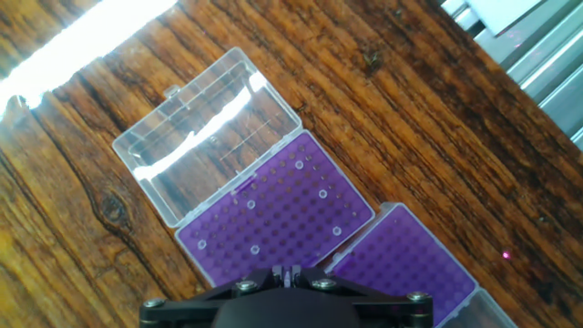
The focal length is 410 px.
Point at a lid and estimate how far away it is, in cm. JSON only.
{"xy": [191, 150], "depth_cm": 34.4}
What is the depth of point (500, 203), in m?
0.34
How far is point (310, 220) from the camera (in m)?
0.30
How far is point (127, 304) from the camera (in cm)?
33.7
